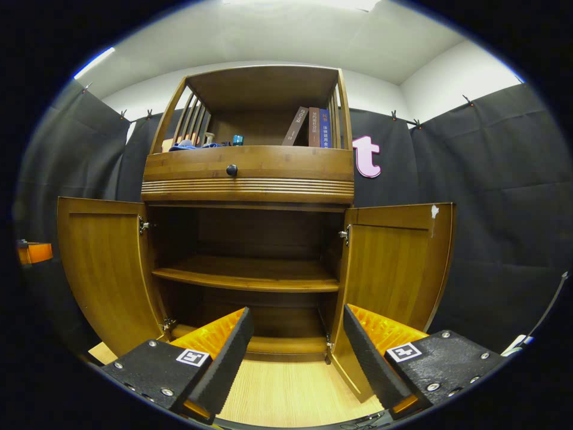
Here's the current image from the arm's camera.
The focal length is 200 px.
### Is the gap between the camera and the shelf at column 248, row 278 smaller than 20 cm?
Nope

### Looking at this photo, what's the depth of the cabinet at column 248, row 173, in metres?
~0.427 m

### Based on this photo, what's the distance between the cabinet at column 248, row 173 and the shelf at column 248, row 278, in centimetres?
~31.7 cm

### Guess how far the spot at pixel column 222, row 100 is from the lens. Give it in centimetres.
~71.2 cm

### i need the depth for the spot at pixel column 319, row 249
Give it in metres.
~0.809 m

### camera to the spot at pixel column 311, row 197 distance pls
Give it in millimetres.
~427 mm

